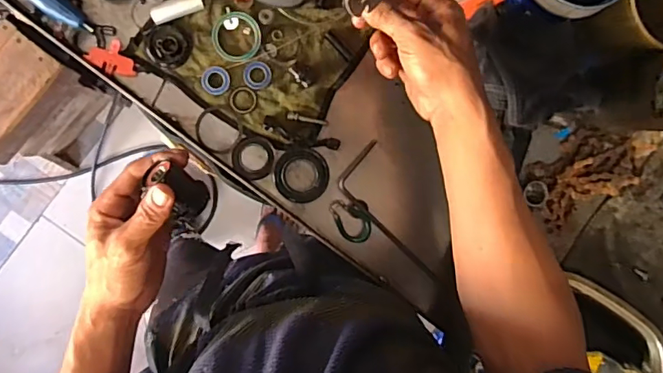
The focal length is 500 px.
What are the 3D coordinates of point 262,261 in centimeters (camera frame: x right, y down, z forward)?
(-8.4, 9.1, 60.8)

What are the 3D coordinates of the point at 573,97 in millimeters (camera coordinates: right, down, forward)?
(261, -96, 560)

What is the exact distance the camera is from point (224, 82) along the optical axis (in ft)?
1.777

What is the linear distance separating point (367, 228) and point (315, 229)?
58 millimetres

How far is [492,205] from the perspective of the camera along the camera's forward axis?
0.433 metres

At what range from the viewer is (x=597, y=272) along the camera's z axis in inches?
24.43

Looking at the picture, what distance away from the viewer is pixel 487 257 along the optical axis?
43.6 cm

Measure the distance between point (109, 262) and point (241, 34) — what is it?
0.926 feet

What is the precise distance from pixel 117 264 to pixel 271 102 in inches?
9.64

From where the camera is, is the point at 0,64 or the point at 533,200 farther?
the point at 0,64

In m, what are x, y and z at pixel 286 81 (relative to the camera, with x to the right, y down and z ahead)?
(-0.050, -0.116, 0.552)

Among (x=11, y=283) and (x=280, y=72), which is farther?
(x=11, y=283)

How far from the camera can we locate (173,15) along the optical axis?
1.698ft

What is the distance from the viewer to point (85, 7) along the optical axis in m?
0.519

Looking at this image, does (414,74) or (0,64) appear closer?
(414,74)

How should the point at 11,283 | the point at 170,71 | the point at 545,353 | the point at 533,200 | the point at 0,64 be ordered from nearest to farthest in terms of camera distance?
the point at 545,353, the point at 170,71, the point at 533,200, the point at 0,64, the point at 11,283

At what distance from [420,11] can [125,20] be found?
0.311 meters

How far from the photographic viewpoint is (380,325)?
43.7 centimetres

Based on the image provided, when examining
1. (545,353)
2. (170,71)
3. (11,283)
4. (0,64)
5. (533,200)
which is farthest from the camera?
(11,283)

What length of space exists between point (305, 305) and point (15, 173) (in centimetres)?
115.5

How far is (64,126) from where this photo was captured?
1.135 metres

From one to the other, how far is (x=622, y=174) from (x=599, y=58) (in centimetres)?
13.8

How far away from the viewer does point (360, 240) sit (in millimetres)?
570
